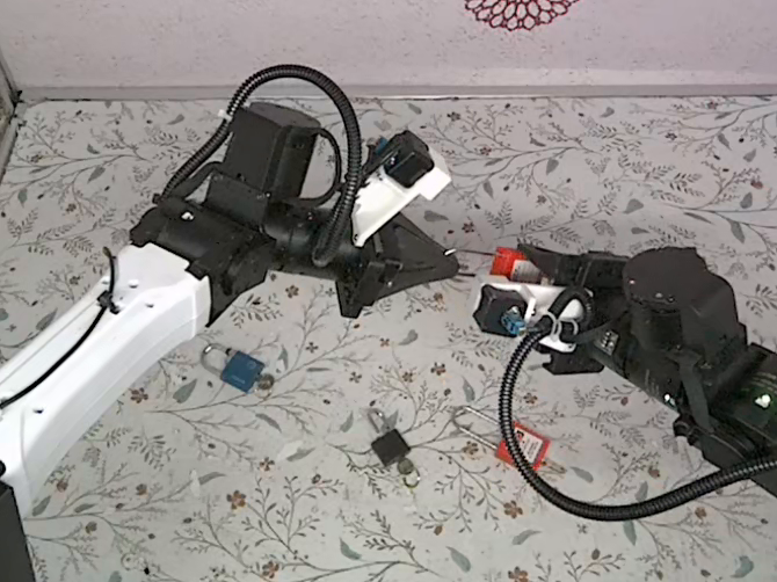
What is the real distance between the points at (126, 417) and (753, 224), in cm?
79.2
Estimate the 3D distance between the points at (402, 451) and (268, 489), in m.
0.14
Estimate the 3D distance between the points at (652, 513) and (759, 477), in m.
0.07
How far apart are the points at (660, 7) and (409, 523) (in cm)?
75.0
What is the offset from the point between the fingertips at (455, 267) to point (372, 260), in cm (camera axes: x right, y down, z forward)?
-7.0, -1.4, -8.2
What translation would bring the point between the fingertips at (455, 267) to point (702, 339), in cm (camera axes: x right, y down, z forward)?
14.6, 2.8, -17.7
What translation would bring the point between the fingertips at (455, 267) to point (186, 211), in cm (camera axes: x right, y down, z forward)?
-20.1, -5.3, -13.6
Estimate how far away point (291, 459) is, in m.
0.90
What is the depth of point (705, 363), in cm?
57.2
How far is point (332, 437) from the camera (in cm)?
91.7
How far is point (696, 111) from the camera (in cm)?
122.3
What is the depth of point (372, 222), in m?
0.67
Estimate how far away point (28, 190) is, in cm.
112.7
